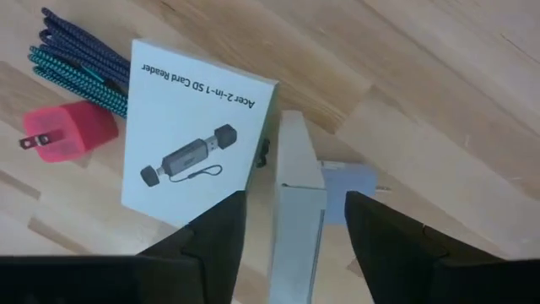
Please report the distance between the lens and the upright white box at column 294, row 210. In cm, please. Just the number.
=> 8.8
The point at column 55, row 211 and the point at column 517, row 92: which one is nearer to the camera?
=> point at column 517, row 92
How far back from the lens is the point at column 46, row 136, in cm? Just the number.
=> 16.1
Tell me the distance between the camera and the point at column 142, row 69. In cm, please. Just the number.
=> 15.3
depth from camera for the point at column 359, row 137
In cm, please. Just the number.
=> 19.3
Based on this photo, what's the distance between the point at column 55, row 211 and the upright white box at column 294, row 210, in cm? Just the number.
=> 24.6
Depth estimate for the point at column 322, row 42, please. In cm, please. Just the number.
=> 17.4
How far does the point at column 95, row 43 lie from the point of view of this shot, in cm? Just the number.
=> 17.5
